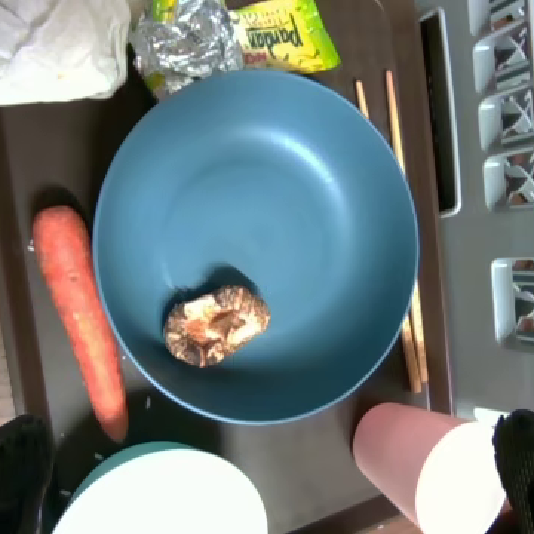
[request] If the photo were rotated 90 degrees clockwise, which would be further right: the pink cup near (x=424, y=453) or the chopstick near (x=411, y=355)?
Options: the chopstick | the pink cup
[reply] the chopstick
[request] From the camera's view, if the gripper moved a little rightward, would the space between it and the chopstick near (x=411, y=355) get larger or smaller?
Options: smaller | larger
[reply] smaller
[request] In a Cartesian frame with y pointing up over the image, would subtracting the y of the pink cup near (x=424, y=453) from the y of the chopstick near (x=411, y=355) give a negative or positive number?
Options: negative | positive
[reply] positive
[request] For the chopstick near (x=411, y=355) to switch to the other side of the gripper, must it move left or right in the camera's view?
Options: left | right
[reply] left
